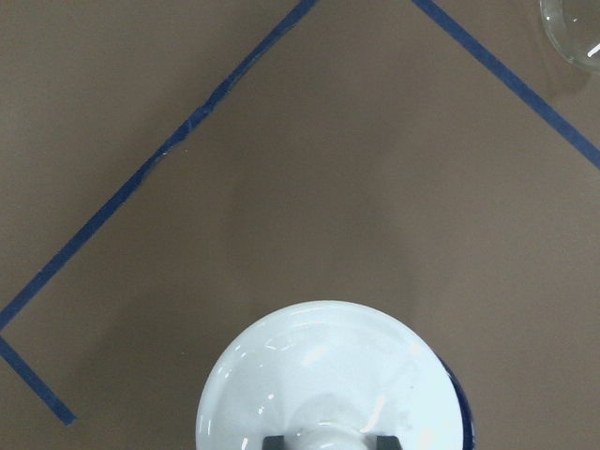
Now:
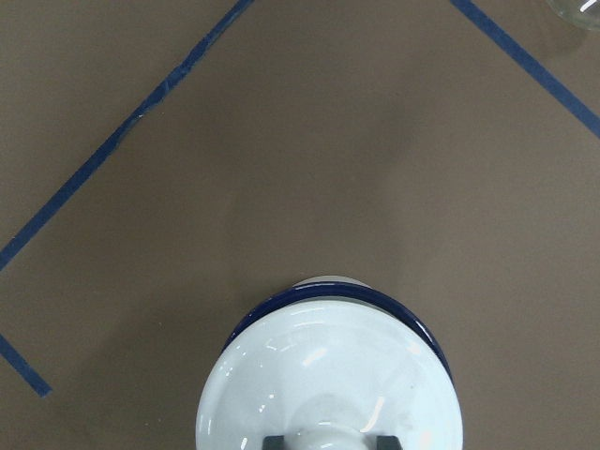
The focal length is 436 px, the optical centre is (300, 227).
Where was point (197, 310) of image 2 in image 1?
[219, 341]
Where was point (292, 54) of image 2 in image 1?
[310, 95]
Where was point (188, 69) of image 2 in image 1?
[211, 109]
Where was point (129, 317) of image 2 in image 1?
[153, 347]
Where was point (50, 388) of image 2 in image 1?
[74, 417]
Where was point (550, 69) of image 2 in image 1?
[557, 109]
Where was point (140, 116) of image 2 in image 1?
[164, 154]
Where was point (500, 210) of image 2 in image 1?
[511, 243]
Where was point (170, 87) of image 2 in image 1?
[193, 125]
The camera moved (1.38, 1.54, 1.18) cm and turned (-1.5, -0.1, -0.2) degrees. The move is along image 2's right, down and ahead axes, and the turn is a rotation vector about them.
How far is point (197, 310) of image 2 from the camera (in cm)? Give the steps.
In image 1: (219, 341)
Lens distortion: small
With the camera's turn undone = (219, 341) rotated by (1.5, 0.1, 0.2) degrees = (220, 329)
Shift in x = 220 - 197 = 23 px
Pixels from centre = 220 - 300 = -80 px
Depth = (focal length * move right - pixels from centre * move ahead) / shift = (436 * 1.38 - (-80) * 1.18) / 23 = (601.68 - (-94.4)) / 23 = 696.08 / 23 = 30.3 cm
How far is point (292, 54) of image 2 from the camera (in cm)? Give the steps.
In image 1: (310, 95)
Lens distortion: small
With the camera's turn undone = (310, 95) rotated by (1.5, 0.1, 0.2) degrees = (311, 82)
Shift in y = 82 - 54 = 28 px
Pixels from centre = 82 - 227 = -145 px
Depth = (focal length * move down - pixels from centre * move ahead) / shift = (436 * 1.54 - (-145) * 1.18) / 28 = (671.44 - (-171.1)) / 28 = 842.54 / 28 = 30.1 cm
